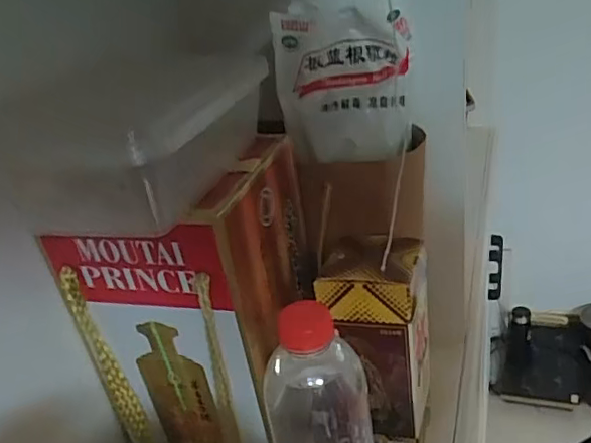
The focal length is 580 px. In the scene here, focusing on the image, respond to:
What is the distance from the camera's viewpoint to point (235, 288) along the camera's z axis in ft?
1.34

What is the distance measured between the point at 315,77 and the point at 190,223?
0.21m

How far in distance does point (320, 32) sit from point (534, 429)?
1444 mm

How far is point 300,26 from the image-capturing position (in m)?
0.50

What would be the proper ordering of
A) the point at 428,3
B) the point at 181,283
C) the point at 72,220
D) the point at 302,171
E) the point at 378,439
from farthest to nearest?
1. the point at 428,3
2. the point at 378,439
3. the point at 302,171
4. the point at 181,283
5. the point at 72,220

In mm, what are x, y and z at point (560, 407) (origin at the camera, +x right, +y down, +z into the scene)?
(774, 542, 1584)

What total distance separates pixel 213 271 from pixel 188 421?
0.17 meters

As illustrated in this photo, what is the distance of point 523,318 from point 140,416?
147.2cm

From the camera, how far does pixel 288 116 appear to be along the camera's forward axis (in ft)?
1.74

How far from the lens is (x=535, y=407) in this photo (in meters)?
1.60

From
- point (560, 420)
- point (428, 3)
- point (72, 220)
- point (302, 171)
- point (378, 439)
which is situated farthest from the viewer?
point (560, 420)

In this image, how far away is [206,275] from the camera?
399 millimetres

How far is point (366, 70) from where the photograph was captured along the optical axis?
526 millimetres

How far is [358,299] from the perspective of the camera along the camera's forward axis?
47.9 centimetres

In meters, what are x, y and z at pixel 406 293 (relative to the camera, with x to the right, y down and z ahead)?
(0.091, 0.059, 0.461)

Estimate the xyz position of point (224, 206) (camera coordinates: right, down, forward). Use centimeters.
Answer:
(-4.6, -0.9, 38.6)

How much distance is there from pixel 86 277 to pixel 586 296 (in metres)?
2.00

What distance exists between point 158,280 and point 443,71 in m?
0.86

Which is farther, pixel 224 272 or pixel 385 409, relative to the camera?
pixel 385 409

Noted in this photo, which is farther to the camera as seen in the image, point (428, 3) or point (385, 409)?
point (428, 3)

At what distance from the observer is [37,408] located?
474 millimetres

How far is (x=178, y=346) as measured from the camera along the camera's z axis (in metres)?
0.45

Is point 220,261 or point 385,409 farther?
point 385,409
